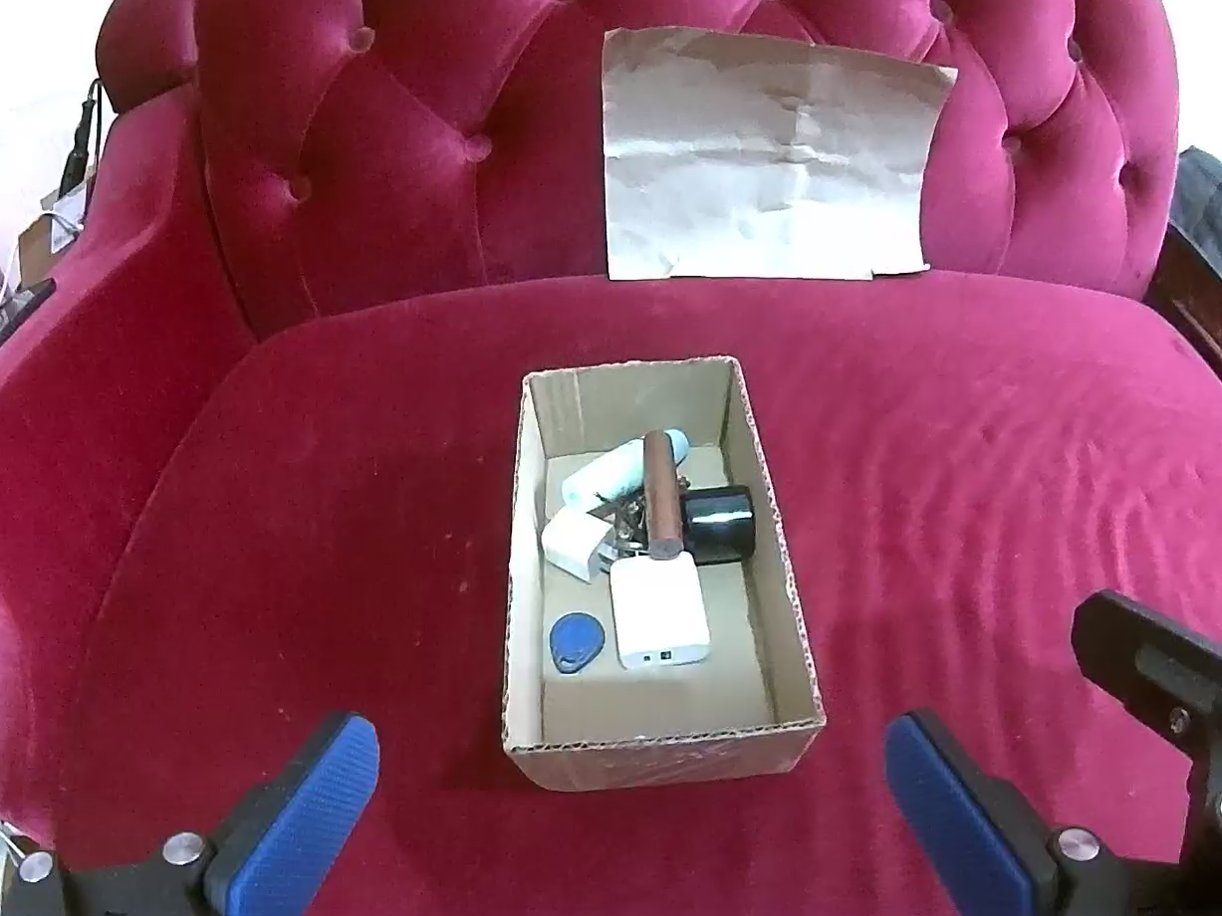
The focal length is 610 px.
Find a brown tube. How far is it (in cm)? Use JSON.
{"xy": [661, 496], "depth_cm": 29.8}
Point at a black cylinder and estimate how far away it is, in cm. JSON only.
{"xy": [718, 523], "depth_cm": 30.4}
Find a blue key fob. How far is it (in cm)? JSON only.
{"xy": [575, 644], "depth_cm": 29.8}
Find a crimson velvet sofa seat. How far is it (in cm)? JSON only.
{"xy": [985, 529], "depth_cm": 33.5}
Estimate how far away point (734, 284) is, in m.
0.497
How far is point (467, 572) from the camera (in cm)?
33.5
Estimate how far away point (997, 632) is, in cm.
29.5
